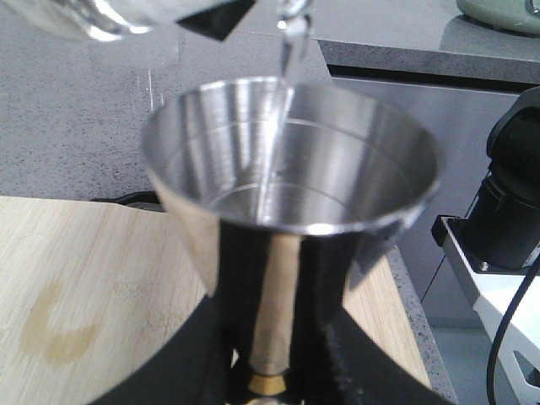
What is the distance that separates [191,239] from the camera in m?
0.07

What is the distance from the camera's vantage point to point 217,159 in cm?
11.2

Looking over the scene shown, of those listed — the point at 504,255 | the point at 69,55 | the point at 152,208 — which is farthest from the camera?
the point at 69,55

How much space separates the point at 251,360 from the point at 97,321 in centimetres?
16.5

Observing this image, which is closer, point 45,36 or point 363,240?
point 363,240

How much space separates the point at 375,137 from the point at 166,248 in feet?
0.59

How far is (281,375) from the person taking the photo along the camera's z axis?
0.08 meters

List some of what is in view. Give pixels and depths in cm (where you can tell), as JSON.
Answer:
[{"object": "beaker", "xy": [100, 14]}, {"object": "pale brown stain", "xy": [51, 333], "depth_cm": 20.2}, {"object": "thin clear stream", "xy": [285, 92]}, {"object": "gold band", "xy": [270, 384]}]

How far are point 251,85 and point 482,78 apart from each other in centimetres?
76.8

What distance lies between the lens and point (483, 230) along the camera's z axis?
0.42m

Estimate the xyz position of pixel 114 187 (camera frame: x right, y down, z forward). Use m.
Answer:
(-0.121, 0.002, 0.324)

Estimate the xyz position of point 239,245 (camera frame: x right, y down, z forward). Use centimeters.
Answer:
(-0.5, 0.9, 6.1)

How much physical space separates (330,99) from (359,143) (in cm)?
1.4

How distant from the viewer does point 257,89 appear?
0.359 feet

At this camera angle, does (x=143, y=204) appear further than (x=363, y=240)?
Yes

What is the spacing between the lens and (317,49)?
658mm

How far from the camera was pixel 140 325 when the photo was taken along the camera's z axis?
21.0 centimetres

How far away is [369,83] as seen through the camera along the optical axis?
0.76 m
